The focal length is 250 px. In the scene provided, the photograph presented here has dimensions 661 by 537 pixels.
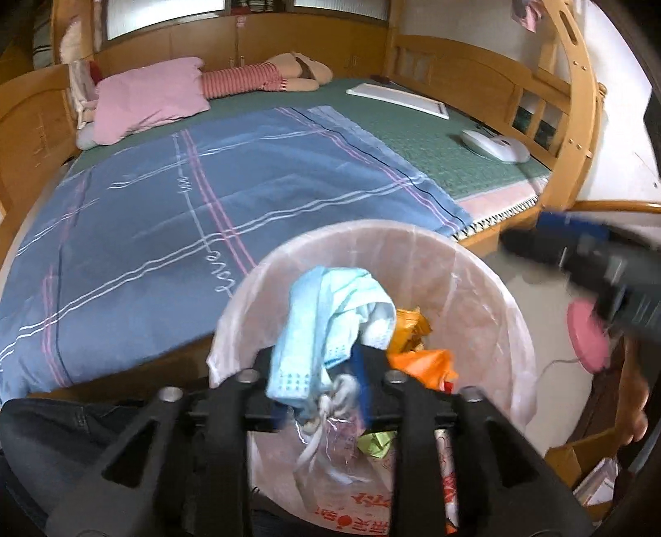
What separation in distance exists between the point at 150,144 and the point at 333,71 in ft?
4.526

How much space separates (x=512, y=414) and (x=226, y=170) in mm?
579

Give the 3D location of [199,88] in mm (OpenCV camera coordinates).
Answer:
(-518, -762, 801)

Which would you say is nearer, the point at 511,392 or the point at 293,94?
the point at 511,392

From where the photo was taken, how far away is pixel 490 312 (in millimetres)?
222

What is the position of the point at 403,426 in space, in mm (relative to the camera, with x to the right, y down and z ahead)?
(22, 43, 55)

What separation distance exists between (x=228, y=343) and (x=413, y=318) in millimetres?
194

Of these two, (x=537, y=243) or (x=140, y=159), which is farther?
(x=140, y=159)

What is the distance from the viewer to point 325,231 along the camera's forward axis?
9.87 inches

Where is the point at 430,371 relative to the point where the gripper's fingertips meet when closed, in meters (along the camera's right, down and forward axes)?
(0.100, 0.060, 0.069)

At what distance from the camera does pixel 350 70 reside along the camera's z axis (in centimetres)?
139.2

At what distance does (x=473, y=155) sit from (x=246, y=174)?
0.700m

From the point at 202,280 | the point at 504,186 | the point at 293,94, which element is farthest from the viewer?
the point at 293,94

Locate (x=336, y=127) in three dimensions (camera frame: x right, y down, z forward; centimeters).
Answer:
(4.7, -39.5, 64.7)

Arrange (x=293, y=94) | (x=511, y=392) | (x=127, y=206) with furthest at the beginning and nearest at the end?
(x=293, y=94) → (x=127, y=206) → (x=511, y=392)

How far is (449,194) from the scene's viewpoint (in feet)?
1.565

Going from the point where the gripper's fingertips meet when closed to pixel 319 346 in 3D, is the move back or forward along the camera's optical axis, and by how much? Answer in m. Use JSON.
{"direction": "back", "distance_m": 0.038}

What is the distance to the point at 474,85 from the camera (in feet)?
3.042

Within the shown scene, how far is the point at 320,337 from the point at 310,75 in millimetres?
1344

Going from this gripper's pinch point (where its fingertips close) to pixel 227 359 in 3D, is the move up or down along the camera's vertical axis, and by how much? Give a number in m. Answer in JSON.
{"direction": "down", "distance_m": 0.034}

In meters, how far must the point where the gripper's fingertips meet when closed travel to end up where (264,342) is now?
0.128

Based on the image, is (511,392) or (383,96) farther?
(383,96)

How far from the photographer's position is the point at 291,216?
0.380 metres

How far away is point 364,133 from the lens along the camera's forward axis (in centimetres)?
63.5

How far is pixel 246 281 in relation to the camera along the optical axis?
0.701 feet

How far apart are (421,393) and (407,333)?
0.689ft

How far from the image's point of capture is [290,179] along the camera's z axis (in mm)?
450
